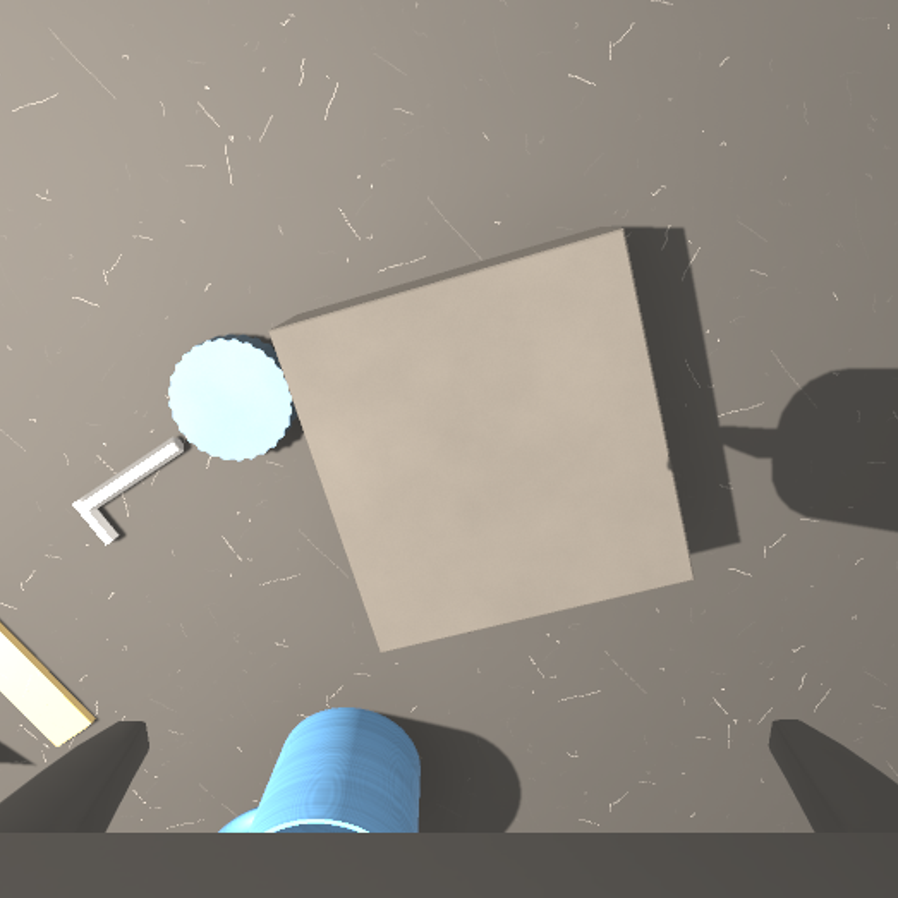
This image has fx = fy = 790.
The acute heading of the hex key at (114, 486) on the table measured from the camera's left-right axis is 33°.
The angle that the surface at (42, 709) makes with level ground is 0°.
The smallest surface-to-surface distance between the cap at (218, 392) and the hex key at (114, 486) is 1 cm.
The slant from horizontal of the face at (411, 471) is 0°.
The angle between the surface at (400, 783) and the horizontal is 88°.
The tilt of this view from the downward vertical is 16°.
